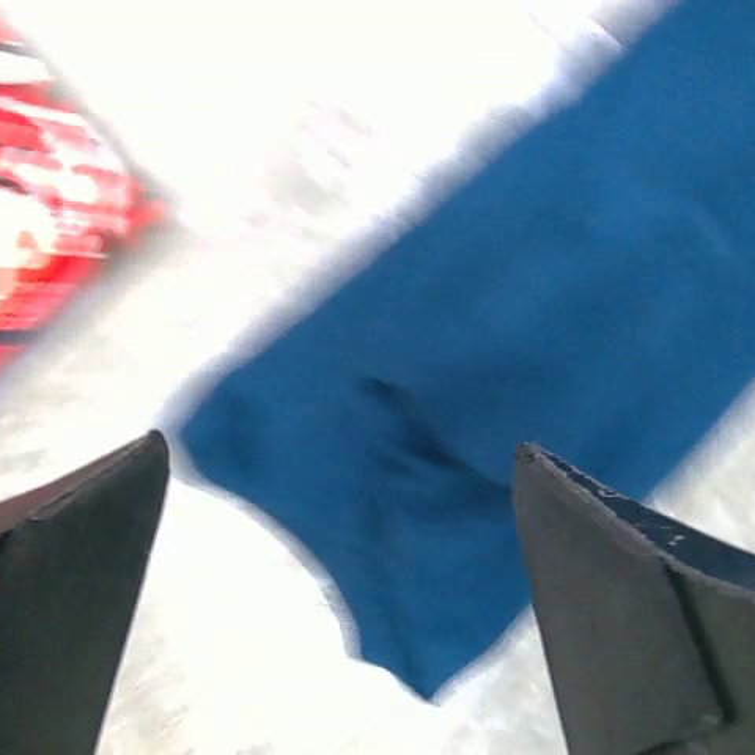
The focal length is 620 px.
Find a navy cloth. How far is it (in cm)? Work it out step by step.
Pixel: (593, 298)
Endpoints: (479, 174), (705, 432)
Span in the image = sqrt((705 - 479)**2 + (432 - 174)**2) = 343 px
Actual span ~ 17.5 cm
Distance = focal length * actual span / span in the image = 620 * 17.5 / 343 = 31.6 cm
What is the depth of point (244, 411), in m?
0.317
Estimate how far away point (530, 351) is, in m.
0.307
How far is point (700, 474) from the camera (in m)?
0.315
